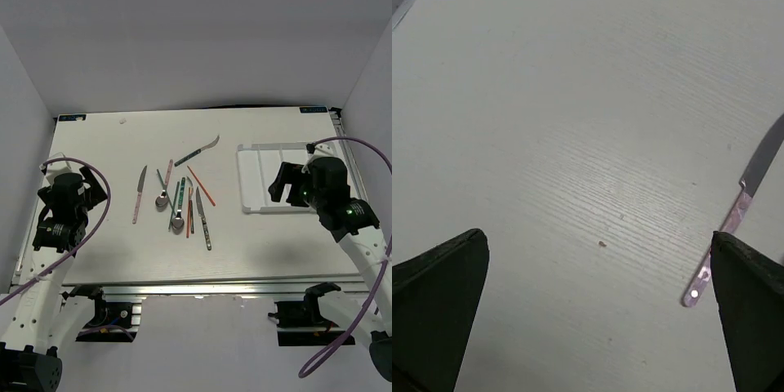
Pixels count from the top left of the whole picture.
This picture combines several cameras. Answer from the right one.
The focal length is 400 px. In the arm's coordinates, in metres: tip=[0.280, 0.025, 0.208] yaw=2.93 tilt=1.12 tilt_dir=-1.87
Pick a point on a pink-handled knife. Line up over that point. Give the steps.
Pink-handled knife: pixel (744, 190)
Spot straight below the gripper: (563, 265)
Gap right in the image ≈ 0.167 m
Gap up in the image ≈ 0.071 m
Image right, in the arm's axes = (cos(yaw), sin(yaw)) = (cos(2.93), sin(2.93)) = (-0.978, 0.210)
Image up, in the arm's axes = (-sin(yaw), cos(yaw)) = (-0.210, -0.978)
Move = gap right × image right + gap up × image up = 0.167 × (-0.978, 0.210) + 0.071 × (-0.210, -0.978) = (-0.178, -0.034) m
Target = tip + move = (0.280, 0.025) + (-0.178, -0.034) = (0.102, -0.009) m
Distance to move = √((-0.178)² + (-0.034)²) = 0.181 m
Already lined up (within 0.02 m)? 0.181 ≥ 0.02, so no
